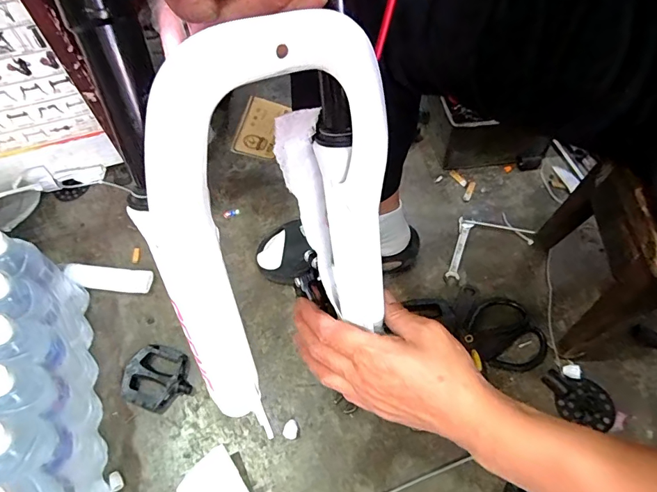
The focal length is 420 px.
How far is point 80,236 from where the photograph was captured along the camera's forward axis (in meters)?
0.78

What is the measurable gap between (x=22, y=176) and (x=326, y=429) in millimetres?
742

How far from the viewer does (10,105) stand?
68.6cm

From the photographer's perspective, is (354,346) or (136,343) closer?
(354,346)

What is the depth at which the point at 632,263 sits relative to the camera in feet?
1.58

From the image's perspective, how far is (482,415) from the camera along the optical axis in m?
0.29

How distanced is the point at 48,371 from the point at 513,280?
69.4 cm

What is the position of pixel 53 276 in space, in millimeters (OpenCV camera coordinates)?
(-400, 45, 596)

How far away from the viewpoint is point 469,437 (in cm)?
30.1

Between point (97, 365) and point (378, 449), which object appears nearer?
point (378, 449)

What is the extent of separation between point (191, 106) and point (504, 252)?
0.67 m

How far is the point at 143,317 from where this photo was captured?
2.270 ft

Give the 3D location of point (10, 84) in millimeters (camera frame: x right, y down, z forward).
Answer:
(-516, -262, 659)

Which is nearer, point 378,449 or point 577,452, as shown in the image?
point 577,452

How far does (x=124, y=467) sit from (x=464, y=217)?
0.67 meters

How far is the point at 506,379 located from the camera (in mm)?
617

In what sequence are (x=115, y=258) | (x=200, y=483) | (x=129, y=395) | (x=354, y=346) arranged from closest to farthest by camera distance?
(x=354, y=346) < (x=200, y=483) < (x=129, y=395) < (x=115, y=258)

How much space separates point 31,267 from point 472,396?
57.1cm

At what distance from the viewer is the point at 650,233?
436 millimetres

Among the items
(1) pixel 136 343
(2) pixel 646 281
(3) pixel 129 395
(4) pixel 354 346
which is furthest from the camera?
(1) pixel 136 343

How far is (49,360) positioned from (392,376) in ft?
1.47

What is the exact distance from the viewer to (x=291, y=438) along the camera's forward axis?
1.909ft

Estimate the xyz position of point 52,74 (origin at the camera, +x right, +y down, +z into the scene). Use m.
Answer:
(-0.451, -0.282, 0.667)
